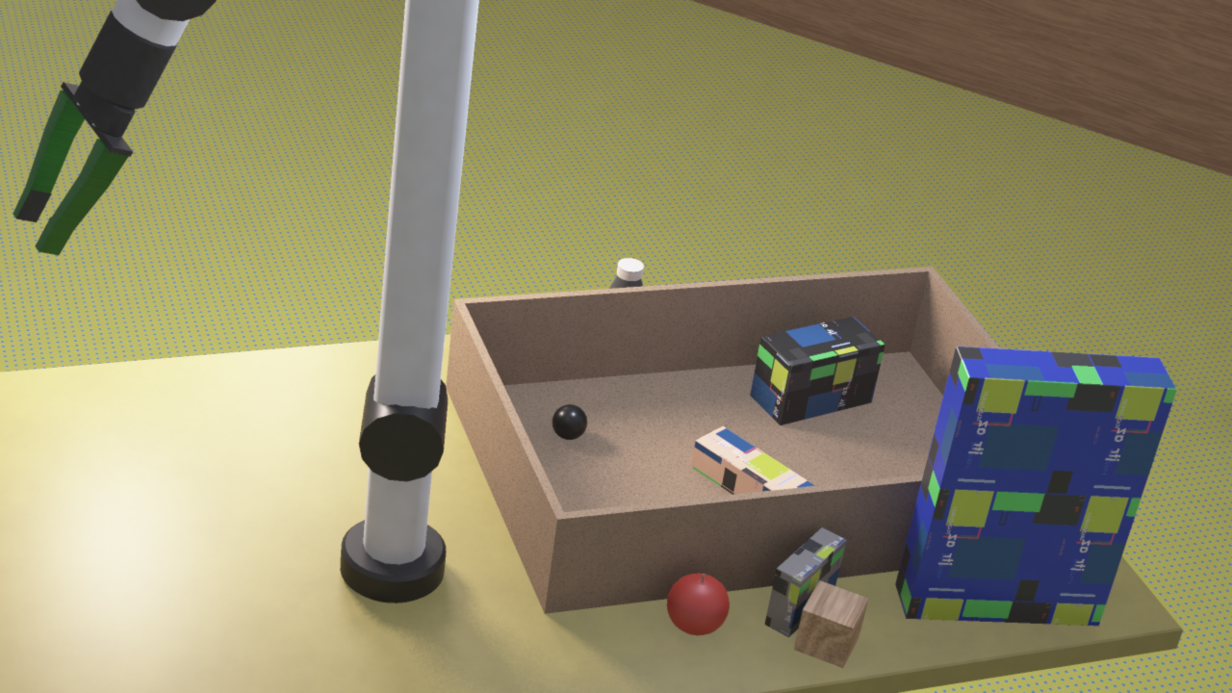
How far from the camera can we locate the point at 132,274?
4.170 meters

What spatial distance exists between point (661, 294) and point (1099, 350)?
7.413 ft

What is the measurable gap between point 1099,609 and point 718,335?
56.4 centimetres

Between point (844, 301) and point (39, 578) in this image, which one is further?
point (844, 301)

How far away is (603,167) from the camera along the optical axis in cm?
480.9

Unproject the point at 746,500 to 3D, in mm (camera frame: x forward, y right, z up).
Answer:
(2037, 130, -153)

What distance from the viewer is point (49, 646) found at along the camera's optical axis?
1.912 meters

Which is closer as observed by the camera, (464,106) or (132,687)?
(464,106)

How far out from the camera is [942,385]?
2.455m

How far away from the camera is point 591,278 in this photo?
4.380m

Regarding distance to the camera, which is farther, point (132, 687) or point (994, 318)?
point (994, 318)

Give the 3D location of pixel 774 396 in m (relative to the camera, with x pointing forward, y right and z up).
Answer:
(2.358, 0.183, -0.057)

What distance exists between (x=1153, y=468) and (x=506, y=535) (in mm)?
2240

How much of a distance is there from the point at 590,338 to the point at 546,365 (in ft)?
0.197

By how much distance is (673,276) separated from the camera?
4.429 metres

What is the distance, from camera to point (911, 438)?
7.780 ft

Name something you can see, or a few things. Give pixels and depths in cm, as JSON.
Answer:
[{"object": "box", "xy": [1032, 485], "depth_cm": 201.6}]

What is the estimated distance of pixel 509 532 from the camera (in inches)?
84.09
